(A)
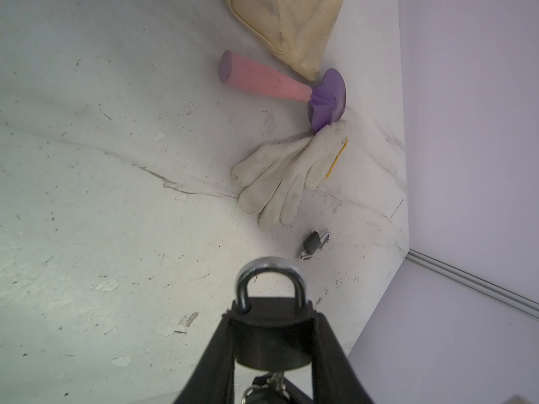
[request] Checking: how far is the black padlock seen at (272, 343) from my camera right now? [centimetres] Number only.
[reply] 8.3
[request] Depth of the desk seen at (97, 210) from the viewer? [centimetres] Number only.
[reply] 18.2
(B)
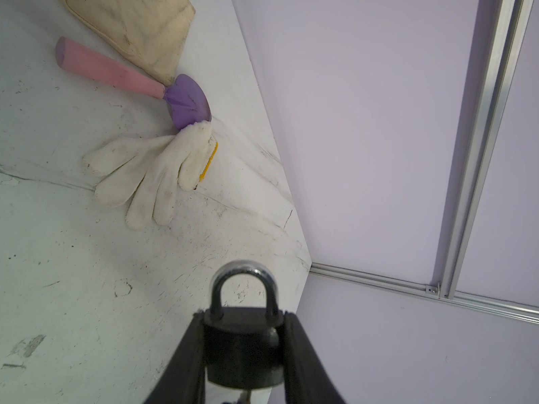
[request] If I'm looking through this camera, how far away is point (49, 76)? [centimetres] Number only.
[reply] 19.1
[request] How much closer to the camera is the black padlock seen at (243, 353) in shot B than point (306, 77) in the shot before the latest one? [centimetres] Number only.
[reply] 18.1
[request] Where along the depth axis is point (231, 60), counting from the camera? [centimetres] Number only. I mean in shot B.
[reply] 42.0
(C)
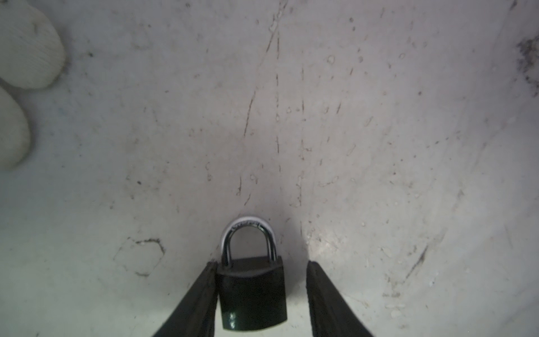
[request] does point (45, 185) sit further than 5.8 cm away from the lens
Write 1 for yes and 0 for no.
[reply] 1
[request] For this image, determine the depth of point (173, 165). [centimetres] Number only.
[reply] 9.1
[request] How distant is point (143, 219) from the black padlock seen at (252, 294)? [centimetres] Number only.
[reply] 6.2
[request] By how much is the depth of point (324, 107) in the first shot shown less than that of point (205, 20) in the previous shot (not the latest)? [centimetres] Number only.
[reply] 8.1
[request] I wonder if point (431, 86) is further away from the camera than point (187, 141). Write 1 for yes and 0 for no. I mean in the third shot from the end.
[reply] 1
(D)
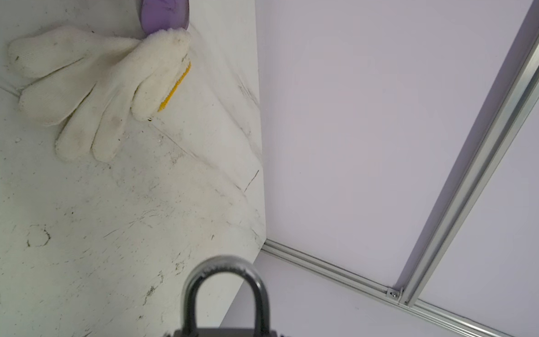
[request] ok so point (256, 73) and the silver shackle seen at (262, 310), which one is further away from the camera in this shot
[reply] point (256, 73)
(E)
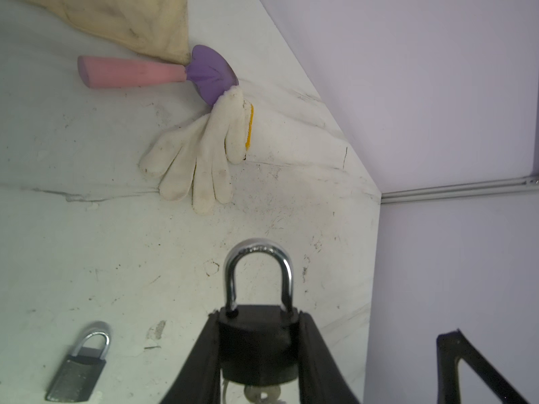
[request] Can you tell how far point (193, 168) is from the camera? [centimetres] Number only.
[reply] 27.8
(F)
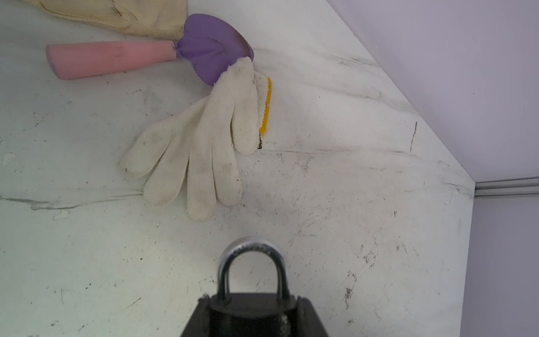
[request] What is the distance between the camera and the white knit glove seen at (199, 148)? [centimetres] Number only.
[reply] 24.7
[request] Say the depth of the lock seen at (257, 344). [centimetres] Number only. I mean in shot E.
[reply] 8.3
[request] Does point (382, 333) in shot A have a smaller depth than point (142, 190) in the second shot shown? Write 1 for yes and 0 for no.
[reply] 0
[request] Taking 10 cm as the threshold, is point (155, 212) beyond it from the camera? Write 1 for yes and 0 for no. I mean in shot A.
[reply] 1
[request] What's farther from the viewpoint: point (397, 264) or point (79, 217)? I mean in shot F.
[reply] point (397, 264)
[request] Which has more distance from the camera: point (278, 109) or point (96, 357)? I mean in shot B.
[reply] point (278, 109)
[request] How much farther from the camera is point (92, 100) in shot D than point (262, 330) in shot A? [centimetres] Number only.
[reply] 17.2
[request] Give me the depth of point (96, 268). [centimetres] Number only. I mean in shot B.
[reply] 23.4
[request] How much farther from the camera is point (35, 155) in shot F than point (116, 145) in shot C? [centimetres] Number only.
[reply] 10.3
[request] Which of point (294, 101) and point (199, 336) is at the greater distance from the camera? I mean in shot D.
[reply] point (294, 101)
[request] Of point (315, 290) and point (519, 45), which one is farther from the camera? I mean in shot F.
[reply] point (519, 45)
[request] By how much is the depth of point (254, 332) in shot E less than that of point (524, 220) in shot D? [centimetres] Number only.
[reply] 49.3
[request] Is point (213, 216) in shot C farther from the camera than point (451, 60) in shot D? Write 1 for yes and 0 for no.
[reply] 0
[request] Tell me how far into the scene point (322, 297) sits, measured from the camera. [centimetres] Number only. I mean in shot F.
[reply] 33.5
